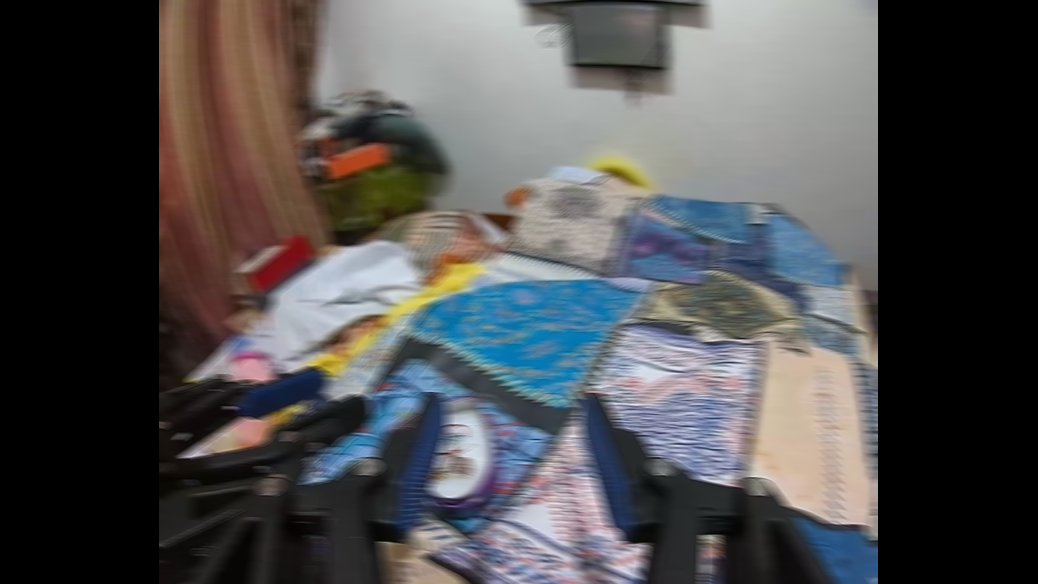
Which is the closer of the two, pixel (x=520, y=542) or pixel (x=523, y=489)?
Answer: I'd say pixel (x=520, y=542).
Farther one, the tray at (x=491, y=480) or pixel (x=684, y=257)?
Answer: Pixel (x=684, y=257) is deeper.
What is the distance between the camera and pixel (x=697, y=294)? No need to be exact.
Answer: About 17 inches from the camera.
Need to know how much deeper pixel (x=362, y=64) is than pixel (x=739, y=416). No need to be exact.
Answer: About 50 inches further away.
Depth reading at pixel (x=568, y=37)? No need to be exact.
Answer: Roughly 42 inches.
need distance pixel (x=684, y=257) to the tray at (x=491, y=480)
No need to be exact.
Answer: About 22 inches.
